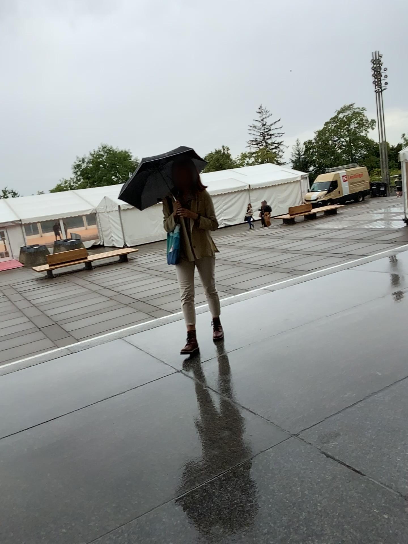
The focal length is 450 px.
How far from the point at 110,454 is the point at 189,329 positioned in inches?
52.0

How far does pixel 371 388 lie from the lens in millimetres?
2922

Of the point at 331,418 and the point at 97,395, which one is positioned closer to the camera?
the point at 331,418

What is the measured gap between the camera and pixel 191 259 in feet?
13.4

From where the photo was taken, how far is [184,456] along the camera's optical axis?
2492 mm

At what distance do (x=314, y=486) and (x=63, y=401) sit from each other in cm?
210

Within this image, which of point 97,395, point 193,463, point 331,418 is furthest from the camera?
point 97,395

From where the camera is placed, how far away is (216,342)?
11.6ft

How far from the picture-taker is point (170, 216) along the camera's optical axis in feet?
13.5

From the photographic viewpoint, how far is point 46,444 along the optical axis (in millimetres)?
2852

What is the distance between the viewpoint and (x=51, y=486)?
2.41 metres

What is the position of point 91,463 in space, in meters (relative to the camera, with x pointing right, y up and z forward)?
(-0.64, -1.10, 2.57)

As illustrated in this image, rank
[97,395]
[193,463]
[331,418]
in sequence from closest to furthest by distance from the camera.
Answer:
[193,463] → [331,418] → [97,395]

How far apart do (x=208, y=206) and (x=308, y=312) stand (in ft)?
5.27

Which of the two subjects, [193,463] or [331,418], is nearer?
[193,463]

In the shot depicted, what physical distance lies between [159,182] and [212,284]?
1067 mm

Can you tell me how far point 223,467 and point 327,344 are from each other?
1790mm

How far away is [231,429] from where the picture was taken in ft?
8.86

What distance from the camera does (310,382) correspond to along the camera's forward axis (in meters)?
3.14

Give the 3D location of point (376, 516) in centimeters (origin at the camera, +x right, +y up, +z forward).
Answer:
(70, -101, 186)

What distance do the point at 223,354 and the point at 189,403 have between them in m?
0.51

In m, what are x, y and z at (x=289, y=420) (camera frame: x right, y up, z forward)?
(0.50, -0.89, 2.69)

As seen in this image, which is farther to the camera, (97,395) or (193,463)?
(97,395)
